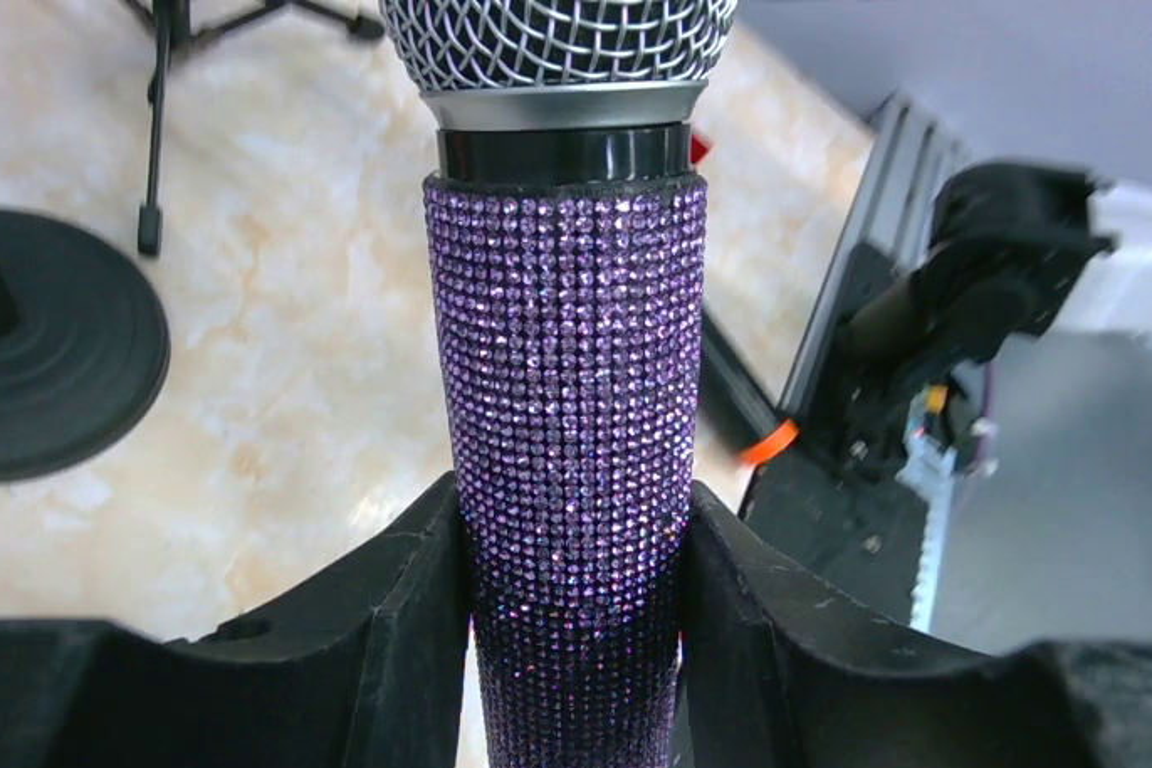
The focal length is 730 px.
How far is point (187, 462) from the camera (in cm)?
28.3
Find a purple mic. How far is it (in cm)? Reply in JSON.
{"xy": [563, 83], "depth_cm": 8.3}
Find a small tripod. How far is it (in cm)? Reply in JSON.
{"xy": [182, 41], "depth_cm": 33.9}
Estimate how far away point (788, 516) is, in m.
0.397
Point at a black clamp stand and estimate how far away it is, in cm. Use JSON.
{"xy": [9, 343], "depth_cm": 25.8}
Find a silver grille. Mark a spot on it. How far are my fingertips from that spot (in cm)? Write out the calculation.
Where the fingertips would meet: pixel (572, 498), depth ≈ 14.9 cm
Silver grille: pixel (474, 42), depth ≈ 8.2 cm
Forward = object depth − fingertip depth = 8.2 − 14.9 = -6.7 cm
Right of the fingertips ≈ -1.1 cm
Down from the fingertips ≈ -6.0 cm
Total distance = √(forward² + right² + down²) = √((-6.7)² + (-1.1)² + (-6.0)²) = 9.1 cm
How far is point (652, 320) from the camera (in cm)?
9.6
